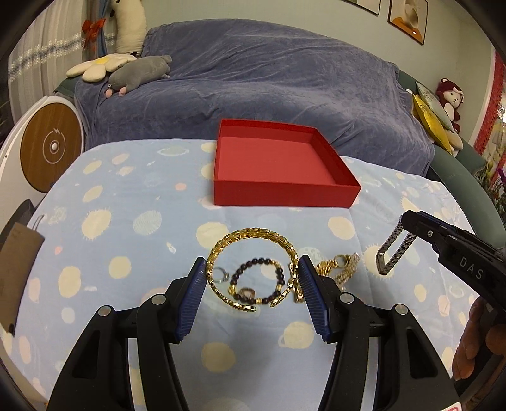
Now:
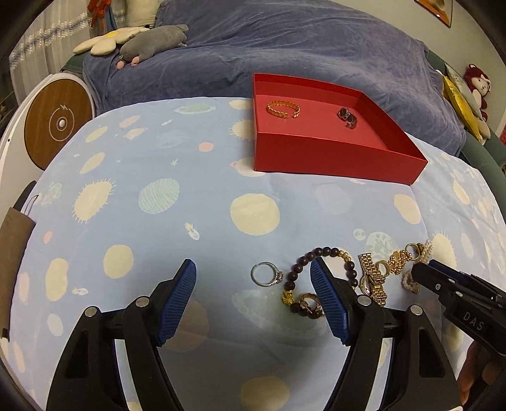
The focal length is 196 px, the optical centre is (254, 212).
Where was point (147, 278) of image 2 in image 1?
[140, 278]
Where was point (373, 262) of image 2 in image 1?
hidden
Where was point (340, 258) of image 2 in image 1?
[272, 265]
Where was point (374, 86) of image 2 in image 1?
[340, 114]
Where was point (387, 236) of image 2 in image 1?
[316, 249]
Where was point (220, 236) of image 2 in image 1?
[189, 250]
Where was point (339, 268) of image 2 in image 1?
[271, 272]
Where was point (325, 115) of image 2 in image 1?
[279, 154]
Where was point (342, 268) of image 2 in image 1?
[273, 273]
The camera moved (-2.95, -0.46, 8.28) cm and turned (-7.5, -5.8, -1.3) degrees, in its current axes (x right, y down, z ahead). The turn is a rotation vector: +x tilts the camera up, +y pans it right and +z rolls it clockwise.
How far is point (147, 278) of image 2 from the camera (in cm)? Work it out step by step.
Match in image 1: (140, 278)
Lens distortion: too large to triangulate
Depth by eye ≈ 13.7 cm
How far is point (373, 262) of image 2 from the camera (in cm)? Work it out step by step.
Match in image 1: hidden, so can't triangulate
Depth by eye ≈ 15.5 cm
